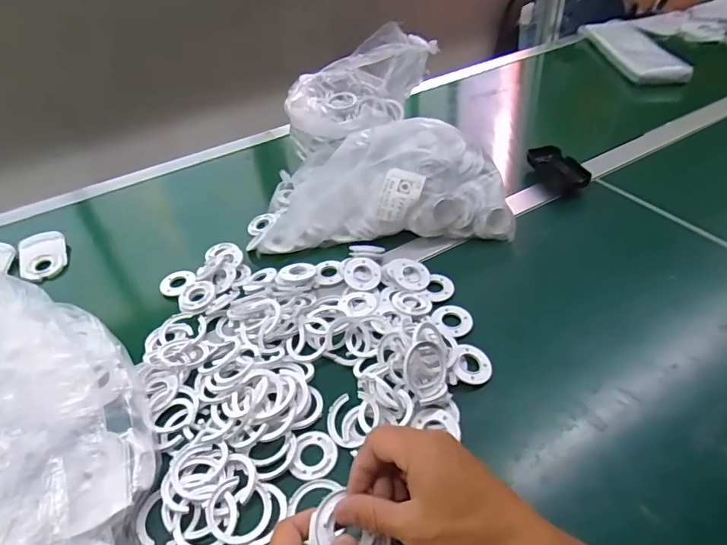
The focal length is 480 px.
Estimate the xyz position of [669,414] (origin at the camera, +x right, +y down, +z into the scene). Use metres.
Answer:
(0.274, 0.127, 0.431)

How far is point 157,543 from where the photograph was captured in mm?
384

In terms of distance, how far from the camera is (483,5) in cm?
205.4

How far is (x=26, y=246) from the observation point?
2.205 ft

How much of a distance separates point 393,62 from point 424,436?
655 millimetres

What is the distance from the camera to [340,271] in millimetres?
600

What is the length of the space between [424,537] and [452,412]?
0.518ft

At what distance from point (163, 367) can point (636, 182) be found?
1.213 metres

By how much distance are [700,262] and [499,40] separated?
1928 mm

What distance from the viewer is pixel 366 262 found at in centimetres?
57.9

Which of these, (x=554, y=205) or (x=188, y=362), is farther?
(x=554, y=205)

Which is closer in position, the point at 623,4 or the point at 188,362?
the point at 188,362

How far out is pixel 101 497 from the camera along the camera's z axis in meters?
0.377

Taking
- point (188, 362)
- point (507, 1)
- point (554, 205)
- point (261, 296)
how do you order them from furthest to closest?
point (507, 1)
point (554, 205)
point (261, 296)
point (188, 362)

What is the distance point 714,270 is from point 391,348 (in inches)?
16.28

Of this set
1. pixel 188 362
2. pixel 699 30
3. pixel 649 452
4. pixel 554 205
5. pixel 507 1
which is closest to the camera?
pixel 649 452

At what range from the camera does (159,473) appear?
41.4 cm

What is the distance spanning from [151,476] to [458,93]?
87.05 inches

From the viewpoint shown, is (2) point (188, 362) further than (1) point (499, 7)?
No

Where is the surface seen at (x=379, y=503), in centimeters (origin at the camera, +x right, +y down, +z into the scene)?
(1.0, 15.4, 32.1)

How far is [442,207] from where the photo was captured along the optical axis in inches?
24.31

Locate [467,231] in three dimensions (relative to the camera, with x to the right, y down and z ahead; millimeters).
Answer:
(136, -53, 631)

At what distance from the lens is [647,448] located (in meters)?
0.416
